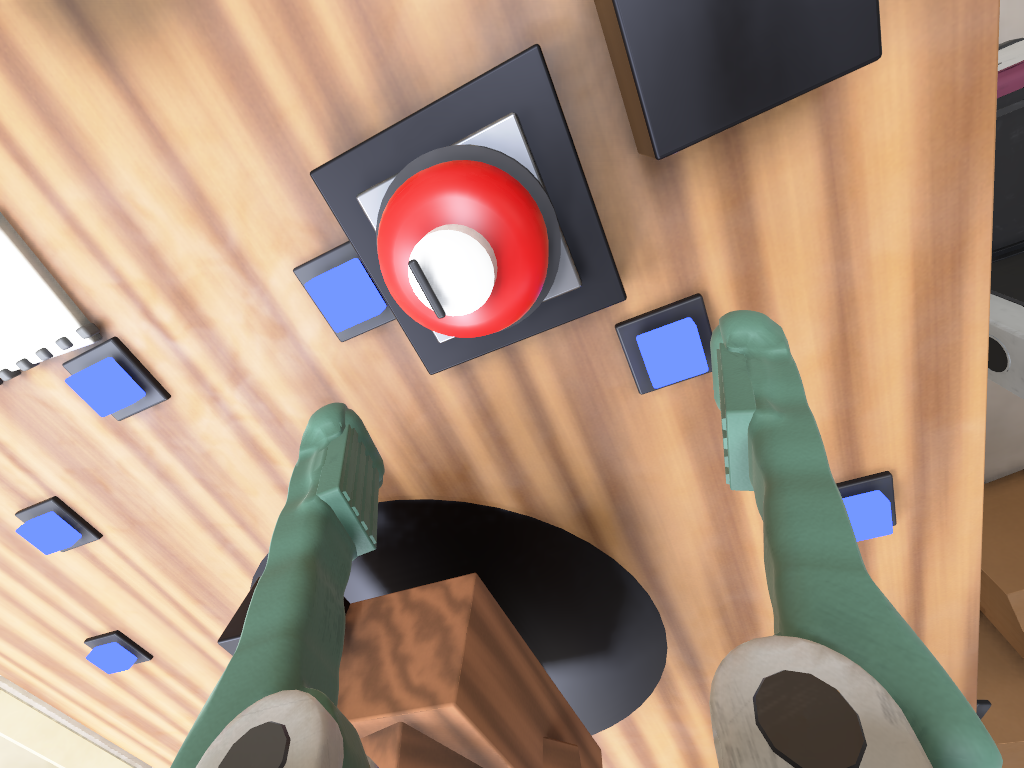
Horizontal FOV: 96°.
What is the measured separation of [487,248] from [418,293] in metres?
0.034

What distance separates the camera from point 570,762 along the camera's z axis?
1.161 ft

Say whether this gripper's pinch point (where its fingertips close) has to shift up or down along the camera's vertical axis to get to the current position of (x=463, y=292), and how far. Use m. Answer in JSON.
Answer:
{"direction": "up", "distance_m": 0.042}

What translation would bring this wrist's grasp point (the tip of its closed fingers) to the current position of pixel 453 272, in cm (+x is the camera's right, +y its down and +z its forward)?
(-2.9, -4.9, 4.7)

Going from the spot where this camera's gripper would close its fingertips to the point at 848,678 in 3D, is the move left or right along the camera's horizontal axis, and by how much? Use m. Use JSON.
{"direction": "right", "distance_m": 0.029}

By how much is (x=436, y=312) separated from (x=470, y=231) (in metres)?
0.036

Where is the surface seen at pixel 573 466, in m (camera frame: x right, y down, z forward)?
(0.048, 0.064, 0.354)

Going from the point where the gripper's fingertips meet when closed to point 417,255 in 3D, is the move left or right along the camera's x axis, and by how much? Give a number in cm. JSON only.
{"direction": "left", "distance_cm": 4.3}

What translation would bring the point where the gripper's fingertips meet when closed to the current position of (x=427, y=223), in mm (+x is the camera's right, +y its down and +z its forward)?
(-41, -72, 57)

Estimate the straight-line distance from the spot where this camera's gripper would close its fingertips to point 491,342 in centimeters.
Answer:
14.5

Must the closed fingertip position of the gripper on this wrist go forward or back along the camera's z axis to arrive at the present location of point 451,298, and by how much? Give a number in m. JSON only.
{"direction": "forward", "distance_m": 0.053}

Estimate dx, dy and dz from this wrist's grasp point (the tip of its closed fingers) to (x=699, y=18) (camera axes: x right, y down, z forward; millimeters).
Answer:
(67, -147, 42)

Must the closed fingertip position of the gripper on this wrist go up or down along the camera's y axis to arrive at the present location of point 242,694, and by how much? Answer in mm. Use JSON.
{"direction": "down", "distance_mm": 41}

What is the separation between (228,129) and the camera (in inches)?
10.02

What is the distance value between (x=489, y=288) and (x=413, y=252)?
1.32 inches

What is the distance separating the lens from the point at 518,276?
0.660 ft

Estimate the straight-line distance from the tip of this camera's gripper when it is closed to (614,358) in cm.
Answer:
18.3

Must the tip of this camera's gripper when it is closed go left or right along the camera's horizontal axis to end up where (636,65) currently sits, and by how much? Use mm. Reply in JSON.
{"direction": "right", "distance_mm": 45}

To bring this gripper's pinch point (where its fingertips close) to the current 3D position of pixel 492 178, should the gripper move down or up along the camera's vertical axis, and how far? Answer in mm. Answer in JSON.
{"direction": "up", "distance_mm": 90}

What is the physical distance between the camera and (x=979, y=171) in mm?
238
